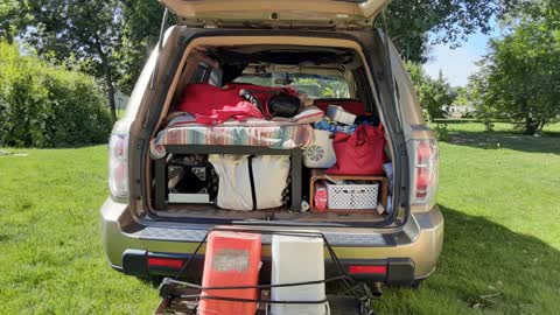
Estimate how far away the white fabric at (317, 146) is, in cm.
293.8
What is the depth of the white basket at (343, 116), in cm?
318.8
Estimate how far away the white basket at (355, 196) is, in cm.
279.1
